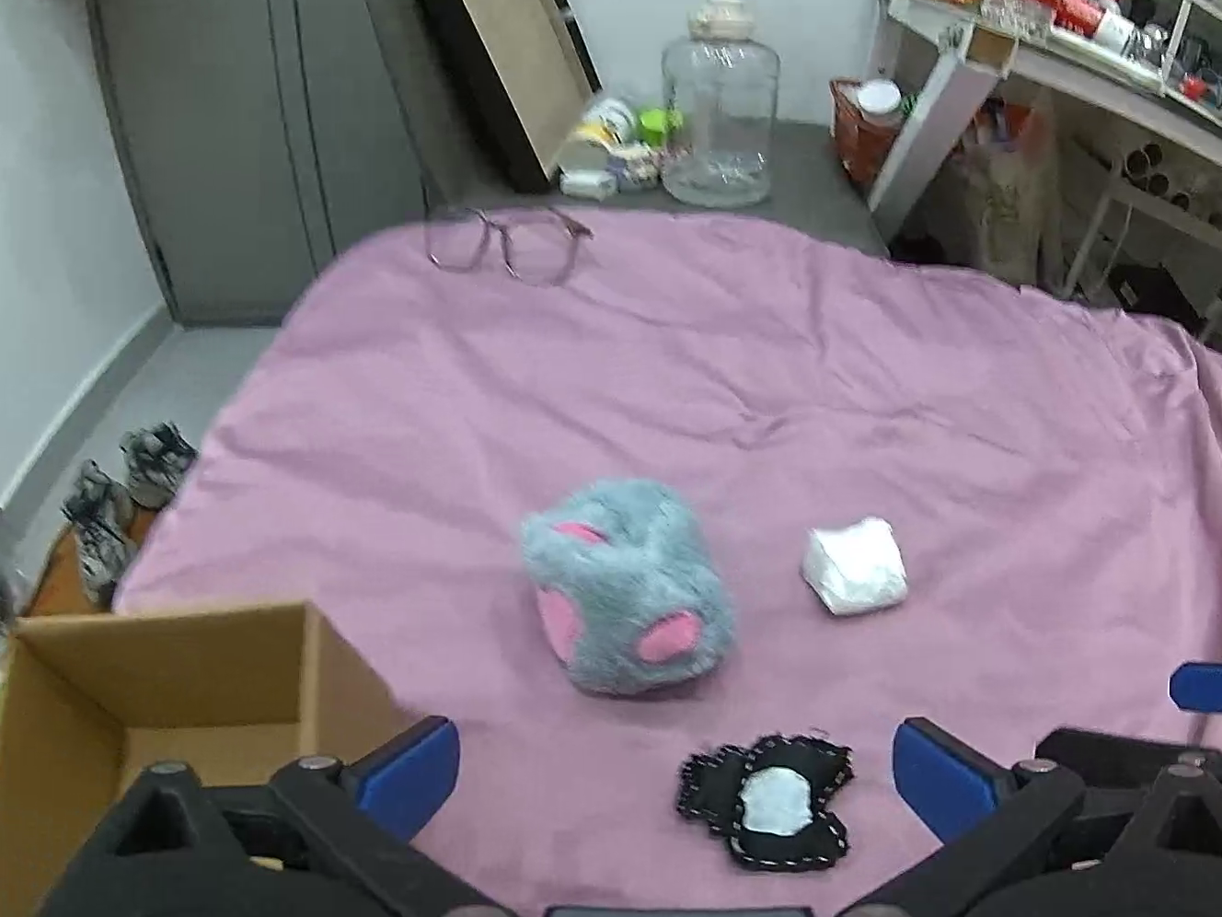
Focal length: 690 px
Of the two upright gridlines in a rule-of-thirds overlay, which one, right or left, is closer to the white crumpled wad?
right

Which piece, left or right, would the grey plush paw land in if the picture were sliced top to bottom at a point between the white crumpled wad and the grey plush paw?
left

